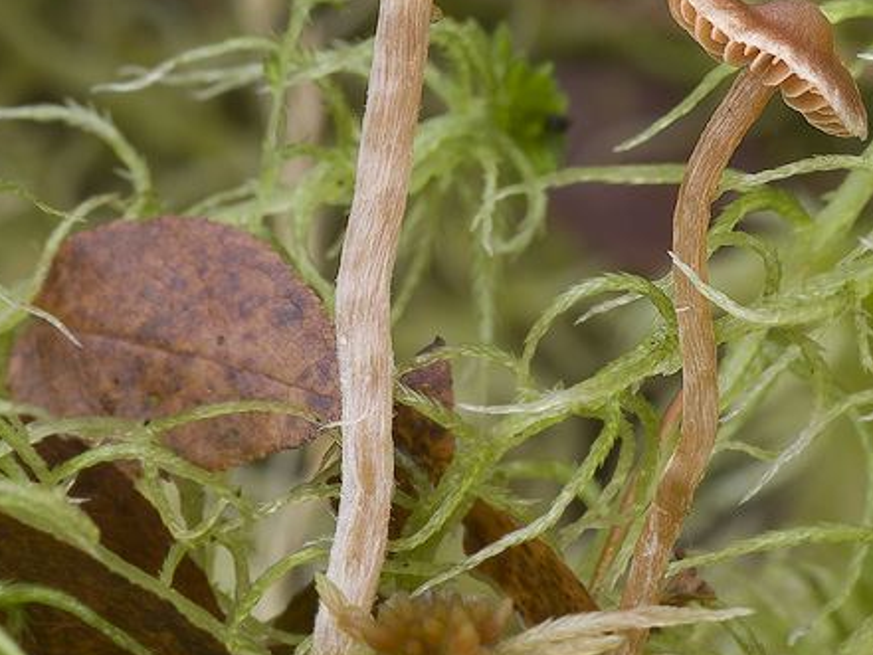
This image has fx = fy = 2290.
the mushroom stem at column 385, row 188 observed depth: 11.7 centimeters
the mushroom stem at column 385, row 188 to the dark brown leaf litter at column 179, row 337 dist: 1.7 centimeters
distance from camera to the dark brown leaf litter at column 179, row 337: 12.6 centimeters
